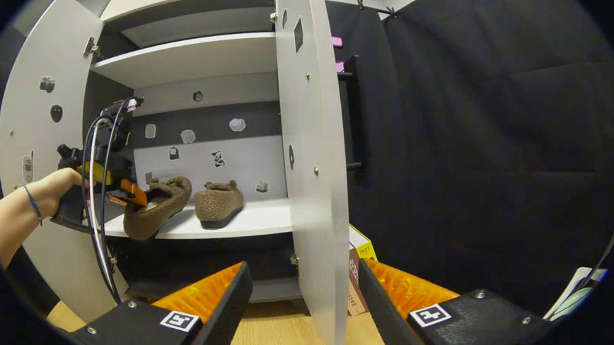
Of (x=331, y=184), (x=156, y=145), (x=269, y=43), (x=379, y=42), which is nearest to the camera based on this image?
(x=331, y=184)

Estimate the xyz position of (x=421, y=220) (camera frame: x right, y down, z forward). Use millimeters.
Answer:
(553, 268, 971)

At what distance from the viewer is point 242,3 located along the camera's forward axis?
416 millimetres

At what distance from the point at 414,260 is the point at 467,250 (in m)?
0.318

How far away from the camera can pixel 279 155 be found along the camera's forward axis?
0.714m

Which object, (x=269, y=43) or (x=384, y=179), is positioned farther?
(x=384, y=179)

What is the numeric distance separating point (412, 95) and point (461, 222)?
2.305ft

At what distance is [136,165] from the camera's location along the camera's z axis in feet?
1.973

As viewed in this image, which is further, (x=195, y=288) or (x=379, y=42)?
(x=379, y=42)

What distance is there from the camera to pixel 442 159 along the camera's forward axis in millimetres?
865

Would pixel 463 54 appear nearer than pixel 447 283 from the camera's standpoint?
Yes

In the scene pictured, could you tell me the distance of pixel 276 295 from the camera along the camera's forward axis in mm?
449

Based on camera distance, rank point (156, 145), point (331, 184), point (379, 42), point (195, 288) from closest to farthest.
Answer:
point (195, 288)
point (331, 184)
point (156, 145)
point (379, 42)

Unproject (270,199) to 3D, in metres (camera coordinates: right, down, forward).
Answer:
(-0.117, 0.098, 0.717)

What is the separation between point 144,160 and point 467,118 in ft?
3.980

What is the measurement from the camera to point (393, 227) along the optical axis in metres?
1.008

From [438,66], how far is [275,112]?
0.775 m

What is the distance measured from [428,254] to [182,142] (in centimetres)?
118.4

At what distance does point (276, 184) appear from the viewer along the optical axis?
72.3 centimetres

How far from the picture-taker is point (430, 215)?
36.71 inches

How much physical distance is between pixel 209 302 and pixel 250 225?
1.235ft

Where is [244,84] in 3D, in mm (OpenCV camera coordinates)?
(-201, -319, 656)

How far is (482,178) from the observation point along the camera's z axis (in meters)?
0.697
